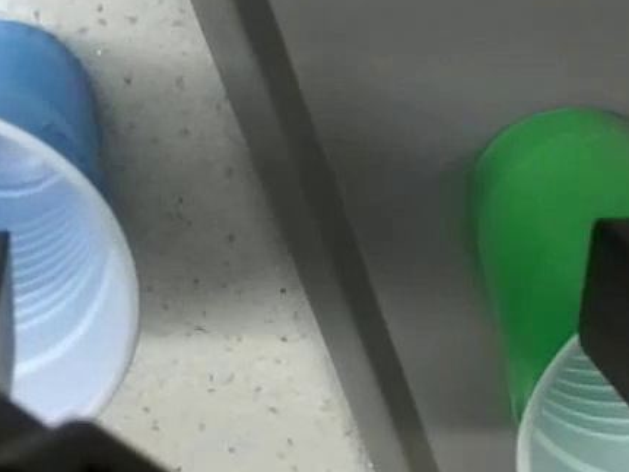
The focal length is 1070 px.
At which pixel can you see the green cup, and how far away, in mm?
[549, 218], 289 mm

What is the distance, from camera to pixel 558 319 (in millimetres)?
251

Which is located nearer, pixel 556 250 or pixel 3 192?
pixel 556 250

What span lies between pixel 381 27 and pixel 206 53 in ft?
0.172

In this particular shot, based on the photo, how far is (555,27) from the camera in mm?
332

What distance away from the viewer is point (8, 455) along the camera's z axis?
9.3 centimetres

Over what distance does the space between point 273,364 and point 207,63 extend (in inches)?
4.50

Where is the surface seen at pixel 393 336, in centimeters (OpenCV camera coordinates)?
(2.5, 3.4, 37.8)

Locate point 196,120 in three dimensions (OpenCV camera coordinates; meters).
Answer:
(-0.037, -0.036, 0.333)

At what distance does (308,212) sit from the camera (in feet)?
1.097

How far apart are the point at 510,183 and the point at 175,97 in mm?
101

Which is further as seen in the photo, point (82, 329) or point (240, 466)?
point (240, 466)

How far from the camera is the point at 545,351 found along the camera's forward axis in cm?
24.9

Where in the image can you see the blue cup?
(10, 73)

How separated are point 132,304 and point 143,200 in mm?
127

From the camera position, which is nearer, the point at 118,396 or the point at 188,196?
the point at 188,196

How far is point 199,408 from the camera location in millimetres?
387

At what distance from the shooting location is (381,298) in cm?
37.0

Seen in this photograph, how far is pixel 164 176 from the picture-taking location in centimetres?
34.1
